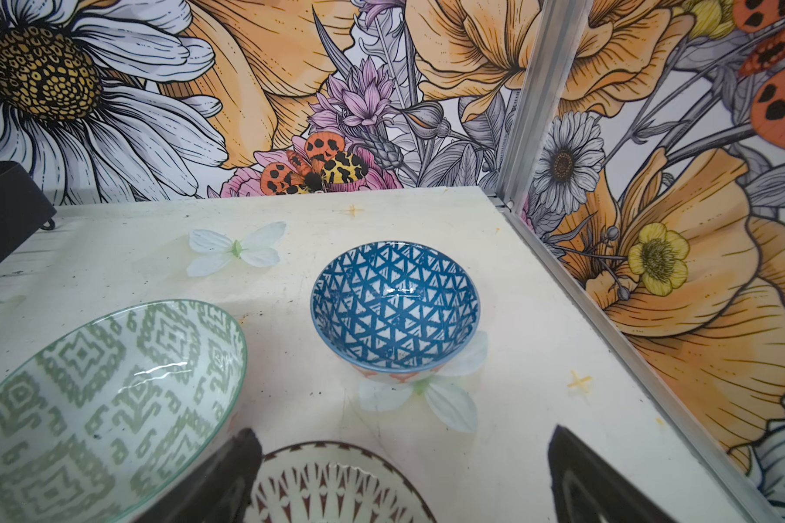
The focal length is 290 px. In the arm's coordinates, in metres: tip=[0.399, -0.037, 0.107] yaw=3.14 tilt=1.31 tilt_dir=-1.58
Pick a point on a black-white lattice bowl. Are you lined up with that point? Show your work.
Black-white lattice bowl: pixel (336, 488)
Where the gripper would land if it went straight down: (400, 488)
Gap right in the picture ≈ -0.029 m
Gap up in the picture ≈ 0.002 m
Picture right, in the arm's axes = (cos(yaw), sin(yaw)) = (cos(3.14), sin(3.14)) = (-1.000, 0.002)
Picture up, in the arm's axes = (-sin(yaw), cos(yaw)) = (-0.002, -1.000)
Move = gap right · picture right + gap up · picture up = -0.029 · (-1.000, 0.002) + 0.002 · (-0.002, -1.000) = (0.029, -0.002) m
New position = tip + move = (0.399, -0.037) + (0.029, -0.002) = (0.428, -0.039) m
Distance to move = √(0.029² + (-0.002)²) = 0.029 m
Lined up (within 0.02 m)? 0.029 ≥ 0.02, so no
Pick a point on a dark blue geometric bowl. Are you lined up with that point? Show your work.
Dark blue geometric bowl: pixel (394, 303)
Where the gripper would land if it went straight down: (400, 488)
Gap right in the picture ≈ -0.006 m
Gap up in the picture ≈ 0.136 m
Picture right, in the arm's axes = (cos(yaw), sin(yaw)) = (cos(3.14), sin(3.14)) = (-1.000, 0.002)
Picture up, in the arm's axes = (-sin(yaw), cos(yaw)) = (-0.002, -1.000)
Move = gap right · picture right + gap up · picture up = -0.006 · (-1.000, 0.002) + 0.136 · (-0.002, -1.000) = (0.006, -0.136) m
New position = tip + move = (0.399, -0.037) + (0.006, -0.136) = (0.405, -0.173) m
Distance to move = √(0.006² + (-0.136)²) = 0.136 m
Lined up (within 0.02 m)? 0.136 ≥ 0.02, so no
